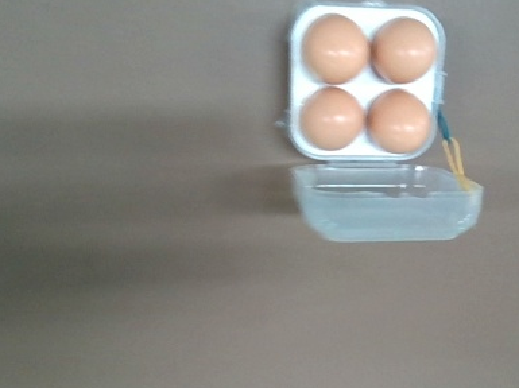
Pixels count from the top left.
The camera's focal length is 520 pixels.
Q1. Tell me if the brown egg @ (403, 47) would slide into a 2 in opening without touching the sides. Return JSON.
A1. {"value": true}

